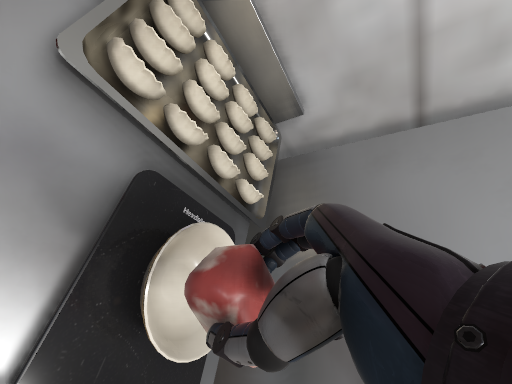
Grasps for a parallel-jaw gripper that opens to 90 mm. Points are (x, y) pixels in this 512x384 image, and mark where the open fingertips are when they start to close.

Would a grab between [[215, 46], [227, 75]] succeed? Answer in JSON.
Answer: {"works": false, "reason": "slips"}

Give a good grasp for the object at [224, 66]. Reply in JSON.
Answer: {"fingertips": [[212, 64], [230, 58]]}

